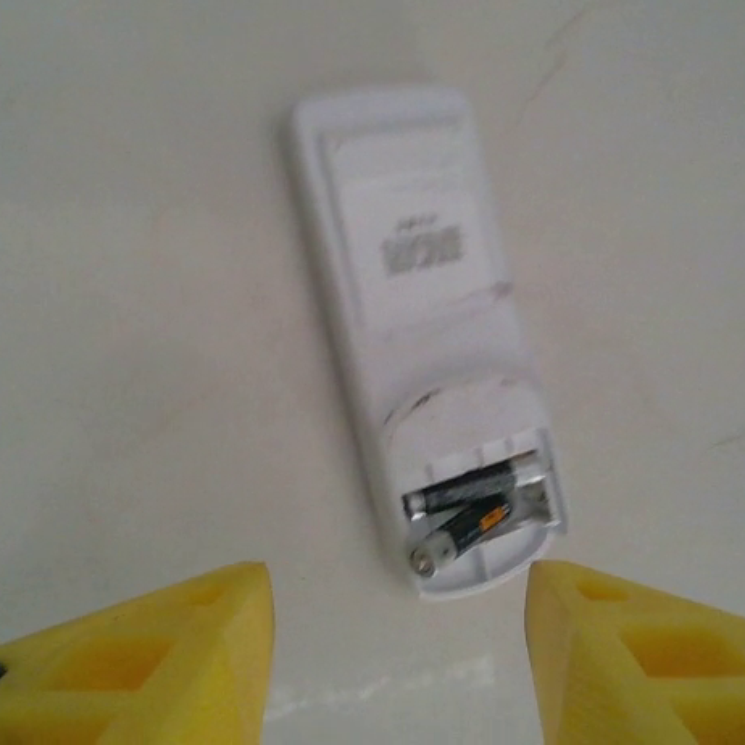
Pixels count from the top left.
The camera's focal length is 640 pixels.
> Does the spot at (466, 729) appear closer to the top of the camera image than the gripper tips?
no
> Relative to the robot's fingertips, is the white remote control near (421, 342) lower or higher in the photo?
higher
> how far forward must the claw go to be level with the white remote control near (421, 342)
91 millimeters
